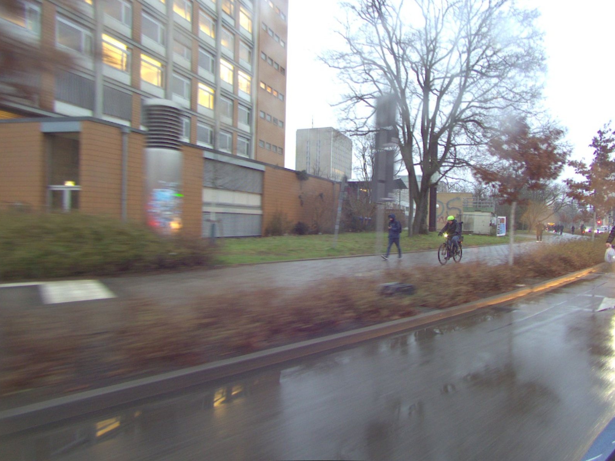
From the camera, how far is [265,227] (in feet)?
86.2

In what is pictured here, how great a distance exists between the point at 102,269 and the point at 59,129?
10.2 meters

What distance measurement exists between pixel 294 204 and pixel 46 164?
16.5 m

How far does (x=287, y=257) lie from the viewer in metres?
12.7

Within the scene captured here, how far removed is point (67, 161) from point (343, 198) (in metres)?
12.4

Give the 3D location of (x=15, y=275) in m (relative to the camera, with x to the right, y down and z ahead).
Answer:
(-5.85, 0.87, 7.90)

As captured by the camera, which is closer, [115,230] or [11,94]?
[11,94]

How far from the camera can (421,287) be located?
25.5ft

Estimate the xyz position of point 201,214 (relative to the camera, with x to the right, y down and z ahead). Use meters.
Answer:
(-5.71, -0.86, 20.97)

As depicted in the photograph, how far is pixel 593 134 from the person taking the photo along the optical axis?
59.8 feet

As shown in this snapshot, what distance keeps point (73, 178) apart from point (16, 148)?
7.65 ft

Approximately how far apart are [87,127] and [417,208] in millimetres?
18114

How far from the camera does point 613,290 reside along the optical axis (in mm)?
9027

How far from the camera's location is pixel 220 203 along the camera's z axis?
22.6 m

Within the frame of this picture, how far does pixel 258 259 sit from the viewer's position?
39.5 feet

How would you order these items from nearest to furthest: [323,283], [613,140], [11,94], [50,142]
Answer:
[11,94] < [323,283] < [50,142] < [613,140]

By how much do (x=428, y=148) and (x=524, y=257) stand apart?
12375 millimetres

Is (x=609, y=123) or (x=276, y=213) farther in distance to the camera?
(x=276, y=213)

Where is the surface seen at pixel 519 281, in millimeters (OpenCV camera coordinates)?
(5477, 1259, 9638)

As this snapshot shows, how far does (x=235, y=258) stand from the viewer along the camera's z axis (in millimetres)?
11839

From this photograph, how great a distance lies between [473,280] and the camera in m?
8.01

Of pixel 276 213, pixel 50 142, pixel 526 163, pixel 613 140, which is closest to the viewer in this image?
pixel 526 163

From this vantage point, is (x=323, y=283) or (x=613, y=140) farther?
(x=613, y=140)
